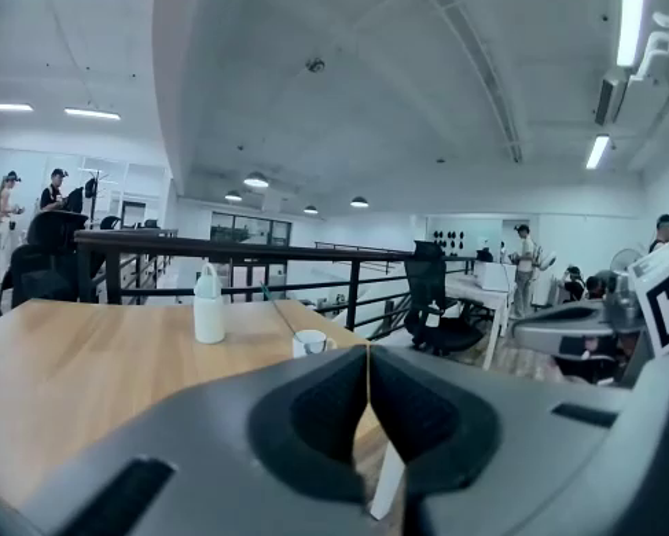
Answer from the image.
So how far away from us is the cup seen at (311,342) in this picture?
Around 0.45 metres.
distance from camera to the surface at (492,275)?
1.50 metres.
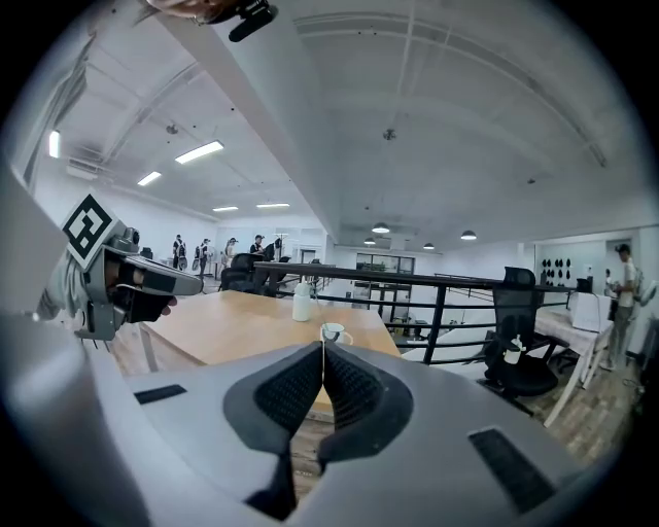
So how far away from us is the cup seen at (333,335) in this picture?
Around 0.43 metres.
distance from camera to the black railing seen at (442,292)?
1.06 metres.
